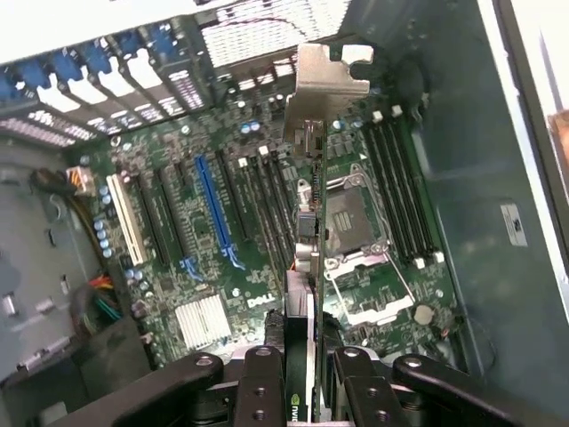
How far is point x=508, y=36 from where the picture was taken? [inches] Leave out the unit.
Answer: 8
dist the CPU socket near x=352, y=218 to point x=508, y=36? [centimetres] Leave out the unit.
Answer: 19
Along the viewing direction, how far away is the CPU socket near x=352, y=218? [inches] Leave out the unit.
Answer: 14
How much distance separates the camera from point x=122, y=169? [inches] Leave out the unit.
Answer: 13
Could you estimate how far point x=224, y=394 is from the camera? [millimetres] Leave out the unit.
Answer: 94
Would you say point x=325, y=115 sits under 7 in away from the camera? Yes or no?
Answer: yes
